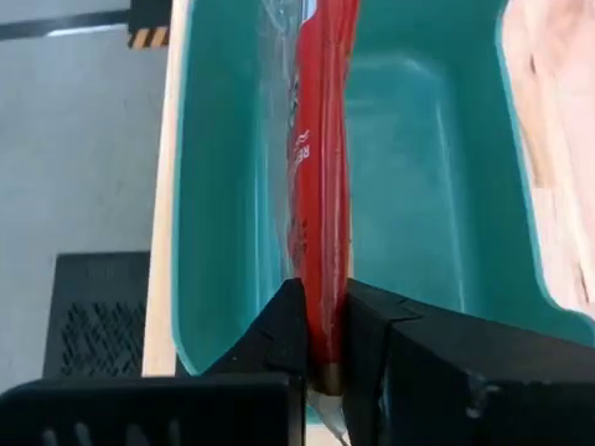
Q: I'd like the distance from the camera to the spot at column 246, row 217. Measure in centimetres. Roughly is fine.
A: 22
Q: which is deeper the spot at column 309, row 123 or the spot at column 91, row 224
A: spot at column 91, row 224
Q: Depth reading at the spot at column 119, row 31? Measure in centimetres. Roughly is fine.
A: 123
